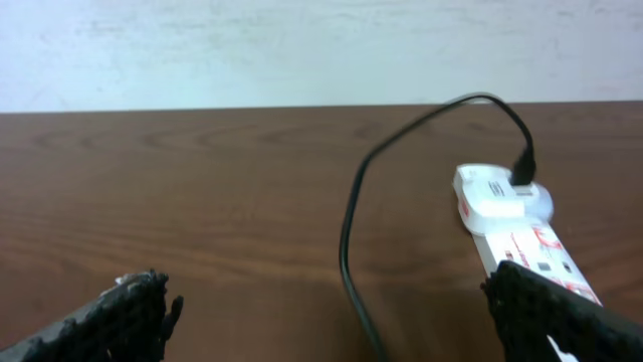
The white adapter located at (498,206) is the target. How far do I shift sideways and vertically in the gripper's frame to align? 14.8 cm right, then 6.1 cm down
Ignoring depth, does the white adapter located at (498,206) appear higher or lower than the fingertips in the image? higher
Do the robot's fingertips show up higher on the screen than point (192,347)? yes
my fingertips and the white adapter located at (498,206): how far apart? 22.9 cm
